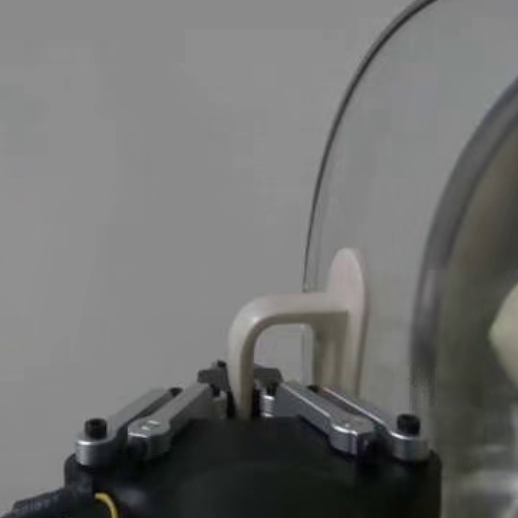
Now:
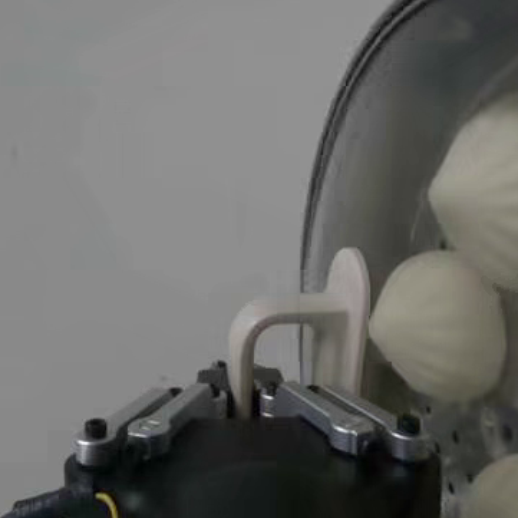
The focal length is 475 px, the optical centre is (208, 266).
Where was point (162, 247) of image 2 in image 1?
[275, 251]
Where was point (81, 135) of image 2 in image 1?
[216, 143]
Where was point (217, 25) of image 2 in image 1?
[350, 56]
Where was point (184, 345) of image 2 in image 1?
[283, 344]
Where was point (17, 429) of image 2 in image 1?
[121, 401]
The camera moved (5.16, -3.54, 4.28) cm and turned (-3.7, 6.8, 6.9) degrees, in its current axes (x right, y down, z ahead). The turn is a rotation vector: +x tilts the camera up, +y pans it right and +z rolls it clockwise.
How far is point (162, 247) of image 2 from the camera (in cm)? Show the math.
In image 1: (275, 251)
Lens distortion: small
With the camera's turn undone = (275, 251) rotated by (3.7, -6.8, -6.9) degrees = (214, 216)
Shift in x = 214 − 162 = 52 px
Pixels from centre = 214 − 208 = 6 px
Depth = (focal length × move right − pixels from centre × move ahead) ÷ shift = (475 × 5.16 − 6 × 4.28) ÷ 52 = (2451 − 25.68) ÷ 52 = 2425.32 ÷ 52 = 46.6 cm
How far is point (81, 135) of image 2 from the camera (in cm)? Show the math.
In image 1: (216, 143)
Lens distortion: small
With the camera's turn undone = (216, 143) rotated by (3.7, -6.8, -6.9) degrees = (142, 112)
Shift in x = 142 − 81 = 61 px
Pixels from centre = 142 − 208 = -66 px
Depth = (focal length × move right − pixels from centre × move ahead) ÷ shift = (475 × 5.16 − (-66) × 4.28) ÷ 61 = (2451 − (-282.48)) ÷ 61 = 2733.48 ÷ 61 = 44.8 cm
